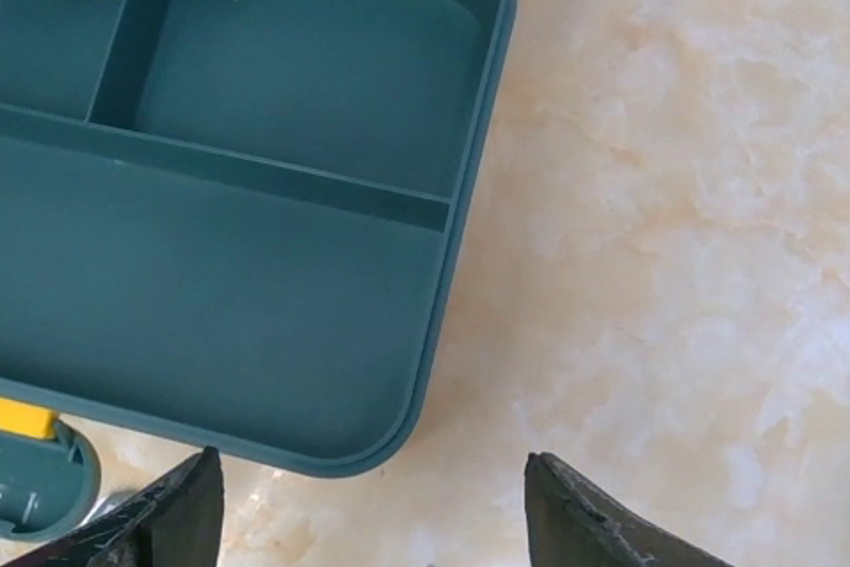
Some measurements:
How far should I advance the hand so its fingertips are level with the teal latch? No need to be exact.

34 mm

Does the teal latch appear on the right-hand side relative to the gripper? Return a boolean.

false

